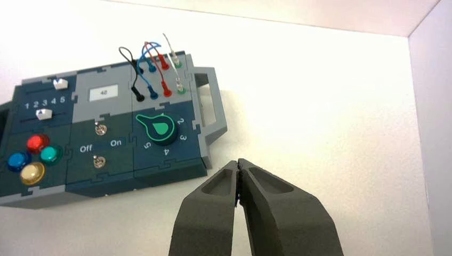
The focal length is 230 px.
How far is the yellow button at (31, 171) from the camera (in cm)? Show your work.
Physical span ≈ 3.0 cm
Endpoints: (28, 164), (37, 182)
Span in the image = sqrt((37 - 28)^2 + (182 - 164)^2) = 20 px
Distance = focal length * physical span / span in the image = 230 * 3.0 / 20 = 34.5 cm
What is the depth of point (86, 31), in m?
0.544
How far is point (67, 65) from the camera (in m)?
0.502
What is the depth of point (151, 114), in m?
0.358
